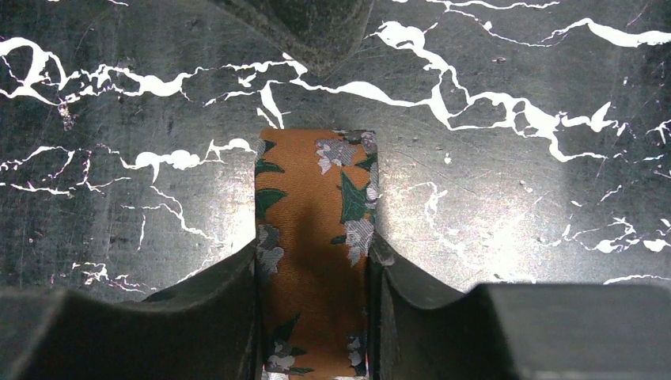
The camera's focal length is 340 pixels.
How far is the fabric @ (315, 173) from the end of the gripper fingers, in inches? Round it.
2 inches
